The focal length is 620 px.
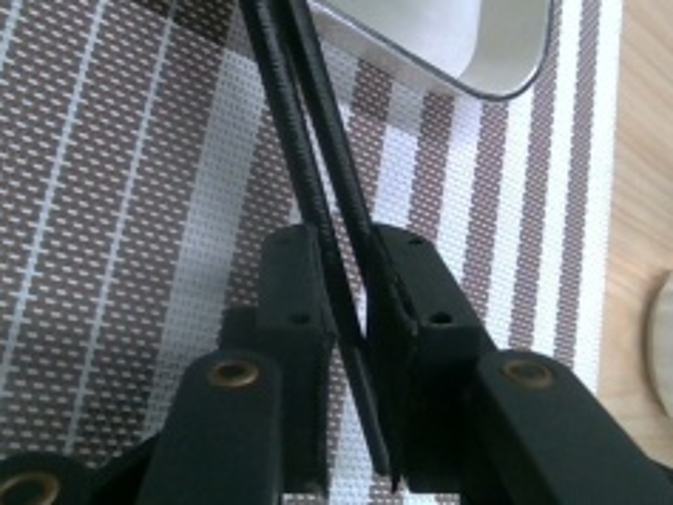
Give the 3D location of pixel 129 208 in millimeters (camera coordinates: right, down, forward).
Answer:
(-37, -8, 107)

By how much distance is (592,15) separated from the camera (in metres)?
0.22

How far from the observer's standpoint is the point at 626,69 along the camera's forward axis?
231mm

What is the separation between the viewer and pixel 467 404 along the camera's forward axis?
0.08 meters

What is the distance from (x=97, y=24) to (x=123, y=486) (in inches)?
3.11

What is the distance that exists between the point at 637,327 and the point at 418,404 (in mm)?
172

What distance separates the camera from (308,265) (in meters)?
0.09

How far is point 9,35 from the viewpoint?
0.09 metres

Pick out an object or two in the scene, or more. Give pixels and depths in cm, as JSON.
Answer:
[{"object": "small silver tray", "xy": [447, 24], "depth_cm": 16.1}]

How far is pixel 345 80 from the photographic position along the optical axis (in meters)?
0.14

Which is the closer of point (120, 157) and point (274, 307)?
point (274, 307)

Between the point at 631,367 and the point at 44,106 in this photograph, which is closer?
the point at 44,106

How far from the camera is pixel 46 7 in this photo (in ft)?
0.32

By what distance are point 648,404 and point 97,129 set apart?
20.9 centimetres

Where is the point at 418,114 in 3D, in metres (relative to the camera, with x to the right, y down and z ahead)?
(0.020, -0.035, 0.157)

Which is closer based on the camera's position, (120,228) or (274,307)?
(274,307)

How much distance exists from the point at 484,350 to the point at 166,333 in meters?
0.06

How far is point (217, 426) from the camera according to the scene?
61 millimetres
